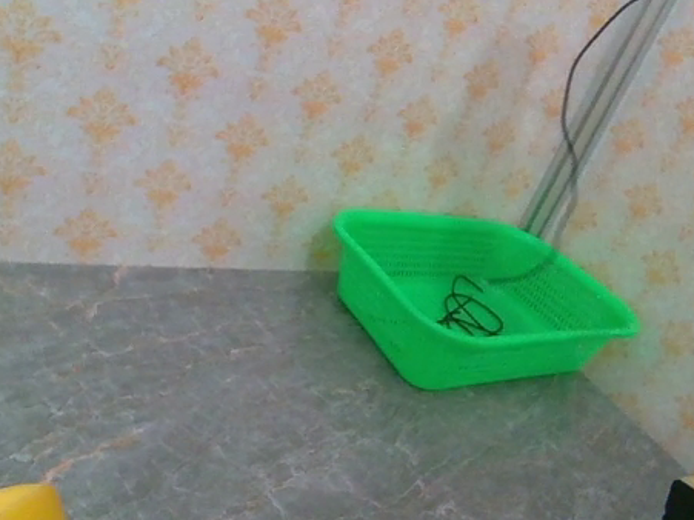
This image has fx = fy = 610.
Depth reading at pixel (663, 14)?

approximately 78.5 cm

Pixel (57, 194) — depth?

approximately 59.0 cm

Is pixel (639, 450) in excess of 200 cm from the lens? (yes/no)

no

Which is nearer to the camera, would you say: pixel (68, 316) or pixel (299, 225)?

pixel (68, 316)

